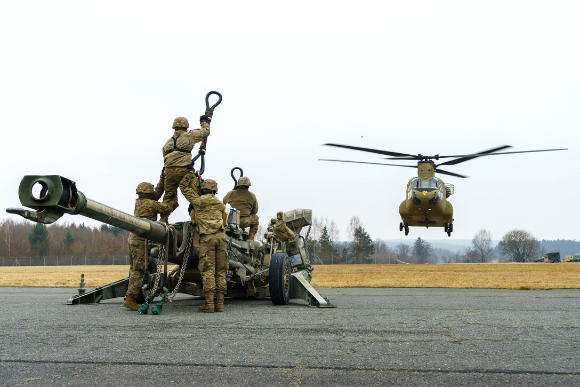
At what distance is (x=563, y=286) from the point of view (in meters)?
17.6

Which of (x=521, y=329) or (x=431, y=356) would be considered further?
(x=521, y=329)

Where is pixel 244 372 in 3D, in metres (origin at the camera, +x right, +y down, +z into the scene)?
(-0.35, 1.40, 4.27)

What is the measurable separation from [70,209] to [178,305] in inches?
211

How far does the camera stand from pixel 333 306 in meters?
9.70

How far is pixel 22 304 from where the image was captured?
9.97m

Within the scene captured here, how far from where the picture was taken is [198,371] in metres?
4.31

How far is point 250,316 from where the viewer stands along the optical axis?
8094 mm

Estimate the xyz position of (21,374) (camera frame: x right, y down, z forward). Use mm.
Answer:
(-2056, 1385, 4172)

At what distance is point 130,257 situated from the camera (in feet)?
31.4

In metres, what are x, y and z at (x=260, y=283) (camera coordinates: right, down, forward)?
(-0.62, 1.92, 11.61)

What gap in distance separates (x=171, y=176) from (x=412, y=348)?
225 inches

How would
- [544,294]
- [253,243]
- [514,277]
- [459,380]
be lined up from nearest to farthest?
1. [459,380]
2. [253,243]
3. [544,294]
4. [514,277]

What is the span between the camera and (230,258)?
10188 mm

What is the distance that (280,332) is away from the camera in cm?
627

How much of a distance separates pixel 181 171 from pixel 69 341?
14.4 ft

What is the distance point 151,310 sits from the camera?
889cm

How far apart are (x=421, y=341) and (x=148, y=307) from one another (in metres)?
5.29

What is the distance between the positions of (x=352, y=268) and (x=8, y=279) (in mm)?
28054

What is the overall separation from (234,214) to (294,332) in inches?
186

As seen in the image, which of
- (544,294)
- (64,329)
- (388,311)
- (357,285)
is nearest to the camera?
(64,329)

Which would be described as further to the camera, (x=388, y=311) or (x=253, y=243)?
(x=253, y=243)

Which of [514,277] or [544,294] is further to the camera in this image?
[514,277]
